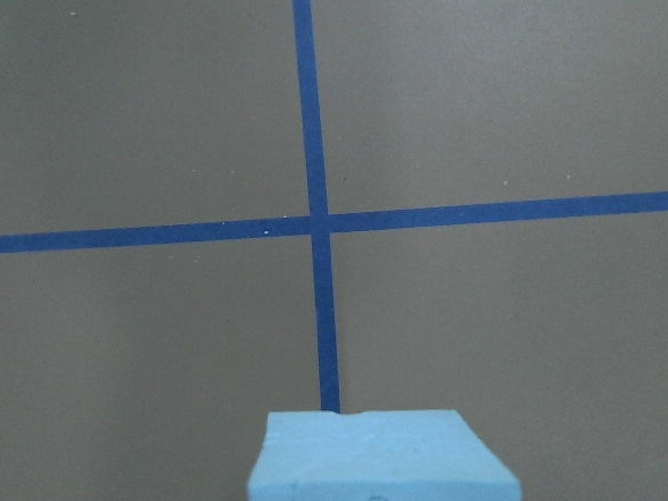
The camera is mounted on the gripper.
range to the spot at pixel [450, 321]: 27 centimetres
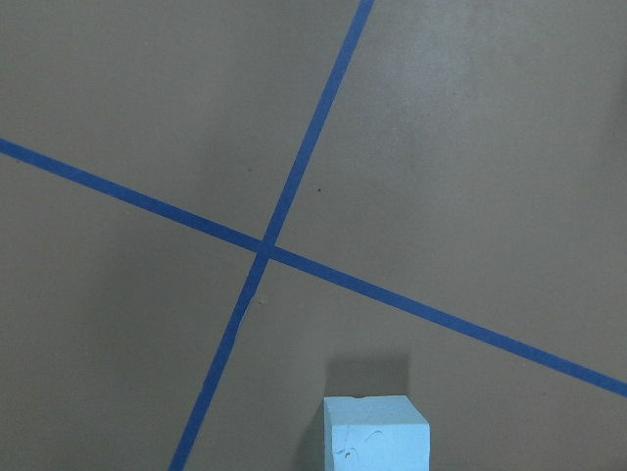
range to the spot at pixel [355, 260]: 34 centimetres
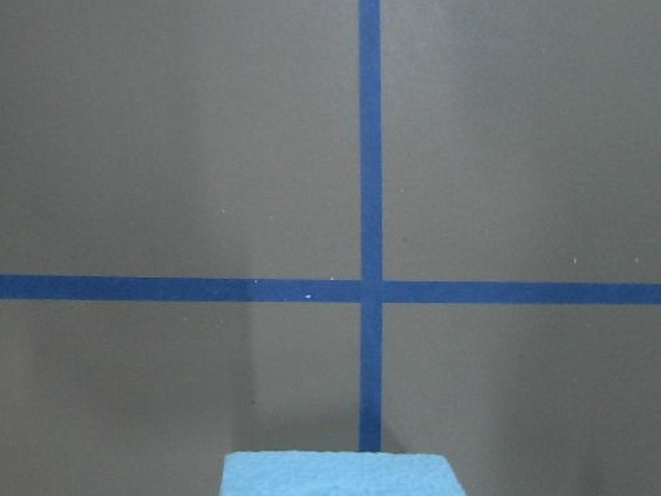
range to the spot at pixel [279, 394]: 27 centimetres
